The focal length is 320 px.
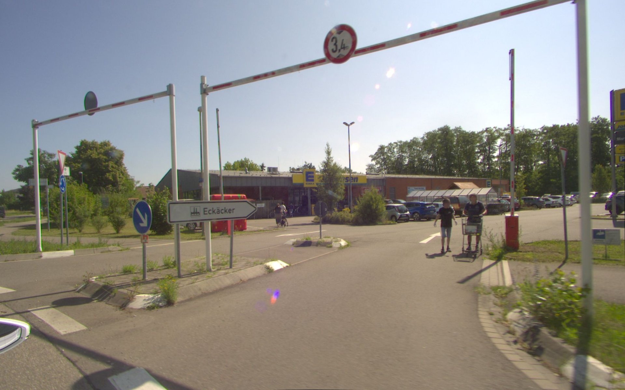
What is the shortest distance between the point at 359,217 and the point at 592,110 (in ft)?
71.3

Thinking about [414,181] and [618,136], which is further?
[414,181]

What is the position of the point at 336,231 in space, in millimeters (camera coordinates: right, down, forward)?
(1365, 1703, 18534)

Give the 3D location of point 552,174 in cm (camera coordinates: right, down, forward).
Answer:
(5922, -626, 7912)

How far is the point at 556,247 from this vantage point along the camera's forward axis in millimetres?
10396

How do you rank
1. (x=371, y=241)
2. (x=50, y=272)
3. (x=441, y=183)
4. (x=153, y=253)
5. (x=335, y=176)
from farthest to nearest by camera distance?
(x=441, y=183)
(x=335, y=176)
(x=371, y=241)
(x=153, y=253)
(x=50, y=272)

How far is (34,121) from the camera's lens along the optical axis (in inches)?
376

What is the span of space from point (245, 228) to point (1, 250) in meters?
11.6

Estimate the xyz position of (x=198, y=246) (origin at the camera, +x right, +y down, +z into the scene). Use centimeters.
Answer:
(-424, 161, 1184)

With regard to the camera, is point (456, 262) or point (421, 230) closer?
point (456, 262)

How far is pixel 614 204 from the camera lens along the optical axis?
20.7 metres

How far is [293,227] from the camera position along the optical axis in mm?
23580

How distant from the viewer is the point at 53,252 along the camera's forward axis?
964 cm

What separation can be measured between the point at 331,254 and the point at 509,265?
15.2ft

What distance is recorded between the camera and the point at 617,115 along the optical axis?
2046 cm

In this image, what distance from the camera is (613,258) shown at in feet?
28.5

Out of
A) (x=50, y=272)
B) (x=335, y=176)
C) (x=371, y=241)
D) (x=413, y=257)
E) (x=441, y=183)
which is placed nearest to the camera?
(x=50, y=272)

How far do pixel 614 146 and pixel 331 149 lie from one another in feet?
64.9

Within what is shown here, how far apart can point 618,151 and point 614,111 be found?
2552mm

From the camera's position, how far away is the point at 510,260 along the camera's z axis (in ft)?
28.2

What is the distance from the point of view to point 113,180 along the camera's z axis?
1980 inches

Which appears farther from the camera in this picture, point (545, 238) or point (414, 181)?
point (414, 181)

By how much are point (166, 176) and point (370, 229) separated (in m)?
48.9
